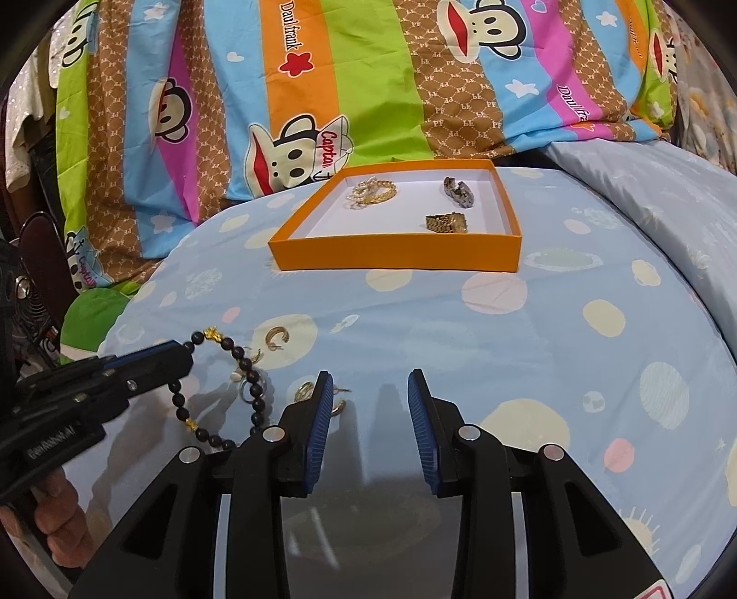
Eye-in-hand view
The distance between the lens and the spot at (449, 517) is 3.7 inches.
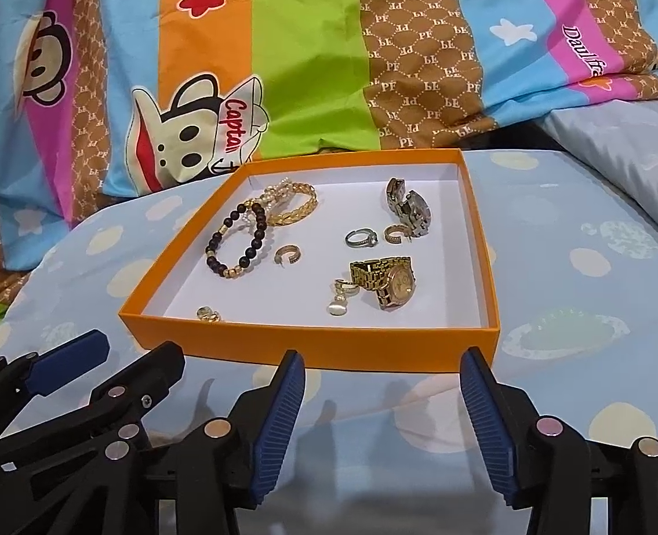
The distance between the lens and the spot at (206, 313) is 8.6 inches.
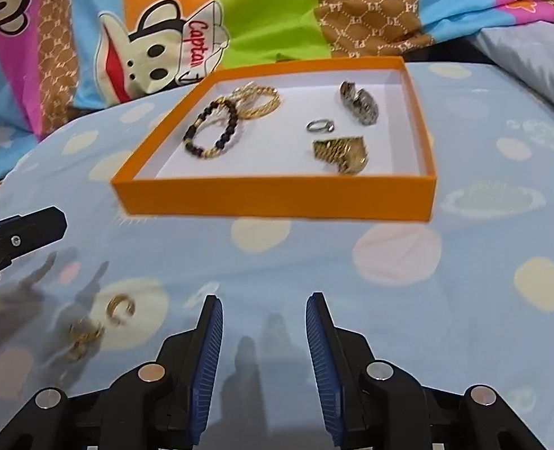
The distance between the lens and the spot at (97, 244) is 8.9 inches.
